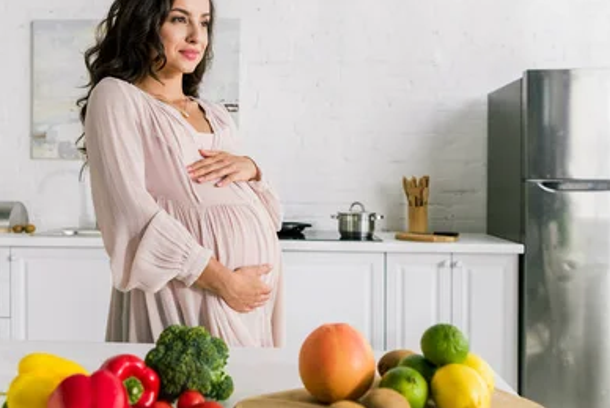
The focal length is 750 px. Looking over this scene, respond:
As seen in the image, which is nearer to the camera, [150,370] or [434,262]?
[150,370]

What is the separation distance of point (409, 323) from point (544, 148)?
102 cm

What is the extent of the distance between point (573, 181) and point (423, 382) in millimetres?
2739

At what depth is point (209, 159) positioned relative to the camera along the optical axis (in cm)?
188

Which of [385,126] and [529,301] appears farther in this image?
[385,126]

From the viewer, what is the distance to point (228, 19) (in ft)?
13.6

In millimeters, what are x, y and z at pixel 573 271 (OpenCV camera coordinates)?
(1222, 308, 3553)

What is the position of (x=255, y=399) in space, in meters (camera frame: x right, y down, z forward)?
(-0.07, 0.29, 1.12)

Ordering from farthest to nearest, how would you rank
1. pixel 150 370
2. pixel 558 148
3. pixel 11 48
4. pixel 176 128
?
pixel 11 48 → pixel 558 148 → pixel 176 128 → pixel 150 370

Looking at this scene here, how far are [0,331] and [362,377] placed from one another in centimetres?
299

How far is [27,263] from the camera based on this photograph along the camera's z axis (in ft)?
11.8

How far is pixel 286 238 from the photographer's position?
3643 millimetres

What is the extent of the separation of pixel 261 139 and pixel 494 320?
1.57 metres

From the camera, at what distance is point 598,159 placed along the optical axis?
3.51 m

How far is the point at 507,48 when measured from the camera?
4235 millimetres

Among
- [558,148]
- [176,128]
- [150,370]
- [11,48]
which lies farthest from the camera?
[11,48]

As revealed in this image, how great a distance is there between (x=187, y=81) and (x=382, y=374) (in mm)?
1236

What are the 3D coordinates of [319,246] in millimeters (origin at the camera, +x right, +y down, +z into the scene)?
(68, 199, 3547)

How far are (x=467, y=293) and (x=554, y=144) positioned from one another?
793 millimetres

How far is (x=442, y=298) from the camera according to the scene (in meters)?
3.62

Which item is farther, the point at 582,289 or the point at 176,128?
the point at 582,289

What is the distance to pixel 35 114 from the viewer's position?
163 inches

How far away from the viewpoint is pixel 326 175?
166 inches
